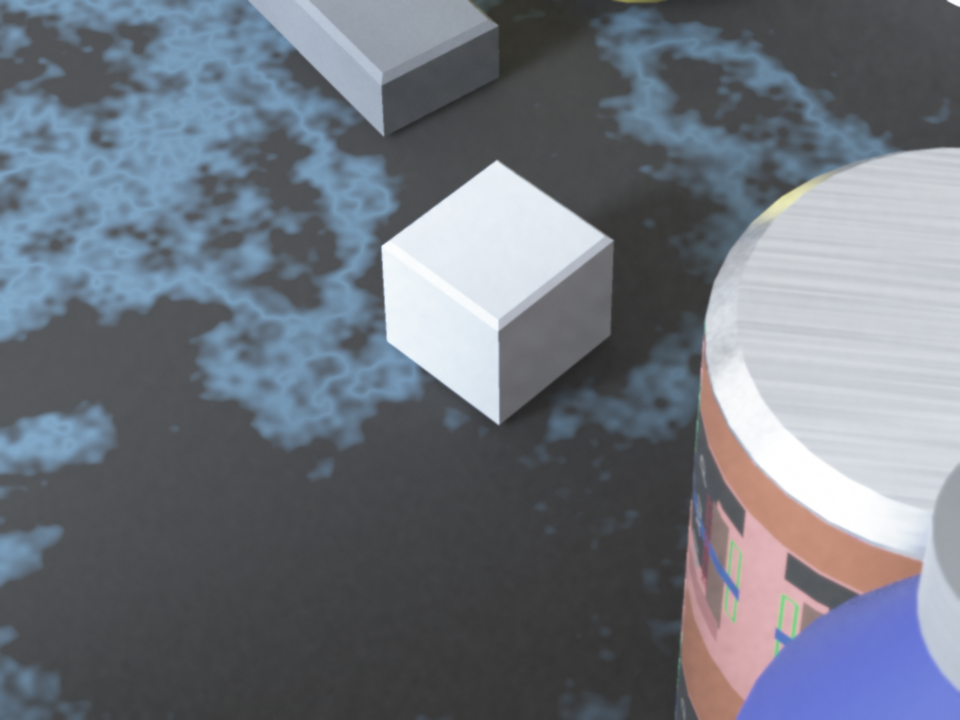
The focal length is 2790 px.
hey which is further back, point <818, 581> or point <397, 90>
1. point <818, 581>
2. point <397, 90>
2. point <397, 90>
hey which is further back, point <863, 588> or the block at <498, 290>
1. point <863, 588>
2. the block at <498, 290>
2. the block at <498, 290>
Point <605, 693> is how far from the camera?
1. 11.8 inches
2. 7.6 inches
3. 28.5 inches
4. 18.4 inches
4. 18.4 inches
what's the real distance the block at <498, 290> to point <458, 253>
0.4 inches
Estimate how far from the lens point <46, 705> is.
1. 26.7 inches
2. 18.4 inches
3. 38.9 inches
2. 18.4 inches
